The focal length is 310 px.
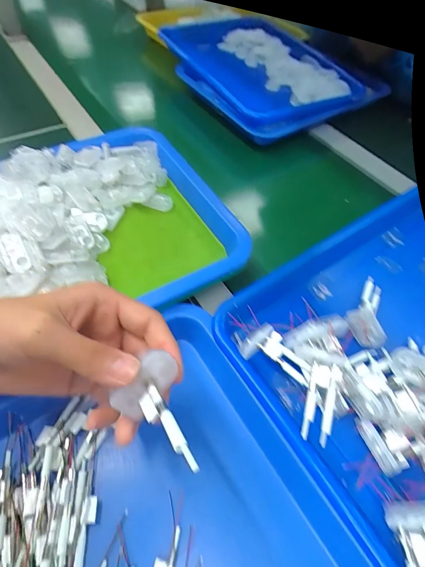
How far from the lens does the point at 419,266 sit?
1.062ft

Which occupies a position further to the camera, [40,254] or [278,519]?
[40,254]

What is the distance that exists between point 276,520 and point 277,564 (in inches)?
1.08

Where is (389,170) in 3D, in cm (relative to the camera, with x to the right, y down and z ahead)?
(35.6, -22.7, 62.5)

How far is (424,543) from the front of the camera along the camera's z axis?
186 mm

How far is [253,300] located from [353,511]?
173mm

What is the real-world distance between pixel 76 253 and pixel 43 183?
11.0 cm

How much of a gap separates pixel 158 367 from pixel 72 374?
6.8 cm

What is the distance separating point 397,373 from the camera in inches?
9.29

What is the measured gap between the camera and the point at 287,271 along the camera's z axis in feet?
0.973

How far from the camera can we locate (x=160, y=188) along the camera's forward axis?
38.4 cm

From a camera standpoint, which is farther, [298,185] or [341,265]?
[298,185]

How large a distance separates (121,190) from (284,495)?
0.341 m

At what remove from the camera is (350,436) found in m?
0.233

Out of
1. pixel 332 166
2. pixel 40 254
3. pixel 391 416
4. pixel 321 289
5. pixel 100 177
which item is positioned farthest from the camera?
pixel 332 166

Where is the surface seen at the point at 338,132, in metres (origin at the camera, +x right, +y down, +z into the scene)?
(0.226, -0.270, 0.557)

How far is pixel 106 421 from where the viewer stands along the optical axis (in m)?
0.173

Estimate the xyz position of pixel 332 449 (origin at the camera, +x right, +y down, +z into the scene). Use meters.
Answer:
(0.091, 0.125, 0.235)

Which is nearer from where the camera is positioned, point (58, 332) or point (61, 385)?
point (58, 332)

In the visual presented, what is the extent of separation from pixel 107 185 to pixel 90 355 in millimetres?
265

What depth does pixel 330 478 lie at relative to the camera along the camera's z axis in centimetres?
23.1

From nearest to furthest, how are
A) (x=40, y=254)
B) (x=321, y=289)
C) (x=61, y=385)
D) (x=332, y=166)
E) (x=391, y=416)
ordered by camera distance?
1. (x=61, y=385)
2. (x=391, y=416)
3. (x=40, y=254)
4. (x=321, y=289)
5. (x=332, y=166)

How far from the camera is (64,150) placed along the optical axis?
1.190 ft
